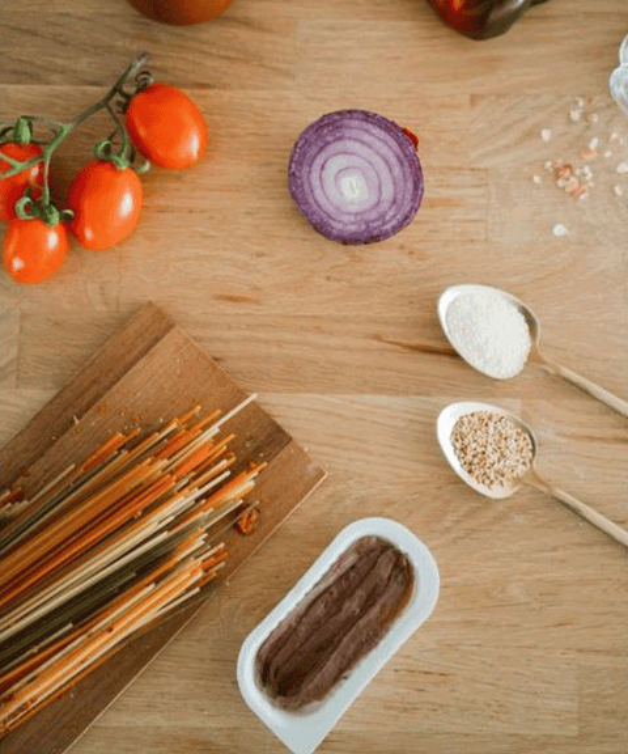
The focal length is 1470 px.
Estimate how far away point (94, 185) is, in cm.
73.6
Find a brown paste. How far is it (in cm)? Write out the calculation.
Pixel: (335, 623)
Edge pixels: (271, 697), (399, 550)
Apparent size = √((399 - 271)² + (697 - 550)²) = 195 px
Real size ≈ 9.6 cm
Distance = focal length · real size / apparent size = 1470 · 9.6 / 195 = 72.4 cm
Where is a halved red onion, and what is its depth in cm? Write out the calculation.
Pixel: (356, 177)
Edge pixels: (306, 128), (407, 224)
Apparent size = √((407 - 306)² + (224 - 128)²) = 139 px
Real size ≈ 7.1 cm
Distance = focal length · real size / apparent size = 1470 · 7.1 / 139 = 75.1 cm
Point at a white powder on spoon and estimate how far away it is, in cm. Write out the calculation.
Pixel: (488, 333)
Edge pixels: (459, 295), (520, 371)
Apparent size = √((520 - 459)² + (371 - 295)²) = 97 px
Real size ≈ 4.9 cm
Distance = focal length · real size / apparent size = 1470 · 4.9 / 97 = 74.3 cm
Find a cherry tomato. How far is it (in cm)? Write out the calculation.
Pixel: (104, 204)
Edge pixels: (94, 249), (114, 165)
Apparent size = √((114 - 94)² + (249 - 165)²) = 86 px
Real size ≈ 4.3 cm
Distance = focal length · real size / apparent size = 1470 · 4.3 / 86 = 73.5 cm
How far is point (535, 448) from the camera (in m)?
0.75
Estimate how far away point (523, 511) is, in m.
0.75
